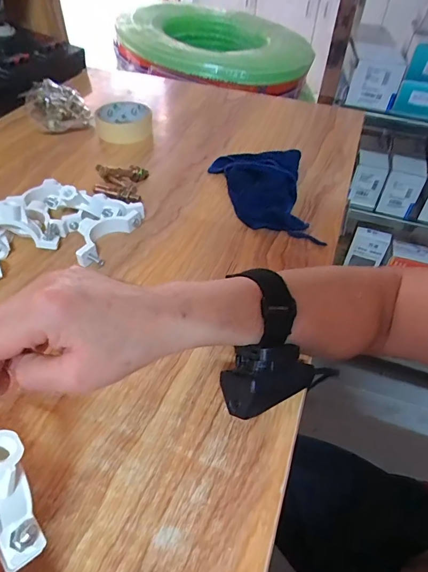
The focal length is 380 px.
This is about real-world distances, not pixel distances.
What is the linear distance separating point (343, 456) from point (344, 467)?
0.022 metres

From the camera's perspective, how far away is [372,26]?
1.078 metres

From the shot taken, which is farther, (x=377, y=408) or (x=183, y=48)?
(x=377, y=408)

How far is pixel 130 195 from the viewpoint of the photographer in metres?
0.459

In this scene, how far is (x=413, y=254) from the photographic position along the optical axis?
0.975 metres

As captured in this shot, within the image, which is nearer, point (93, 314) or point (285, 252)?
point (93, 314)

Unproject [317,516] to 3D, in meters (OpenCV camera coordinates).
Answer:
(0.120, 0.266, 0.441)

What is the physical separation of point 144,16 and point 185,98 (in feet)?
1.793

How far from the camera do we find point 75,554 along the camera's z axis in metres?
0.223

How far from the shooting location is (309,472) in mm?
494

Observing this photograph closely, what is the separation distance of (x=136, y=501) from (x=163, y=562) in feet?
0.122

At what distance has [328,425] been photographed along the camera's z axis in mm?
1139

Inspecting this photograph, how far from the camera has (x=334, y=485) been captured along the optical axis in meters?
0.482

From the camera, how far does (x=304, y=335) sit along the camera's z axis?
274mm

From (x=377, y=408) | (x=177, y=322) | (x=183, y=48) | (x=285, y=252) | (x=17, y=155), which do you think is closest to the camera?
(x=177, y=322)

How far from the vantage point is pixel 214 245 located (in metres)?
0.425

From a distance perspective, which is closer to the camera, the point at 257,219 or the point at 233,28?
the point at 257,219

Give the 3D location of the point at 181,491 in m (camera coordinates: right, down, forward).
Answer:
(-0.021, 0.134, 0.249)

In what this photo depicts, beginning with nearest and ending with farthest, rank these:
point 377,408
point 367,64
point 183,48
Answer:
1. point 367,64
2. point 183,48
3. point 377,408

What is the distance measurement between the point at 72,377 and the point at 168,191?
1.130 feet

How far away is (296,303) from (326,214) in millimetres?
242

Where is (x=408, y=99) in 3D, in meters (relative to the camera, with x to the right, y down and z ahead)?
(0.364, -0.349, 0.713)

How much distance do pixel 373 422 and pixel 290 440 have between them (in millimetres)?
977
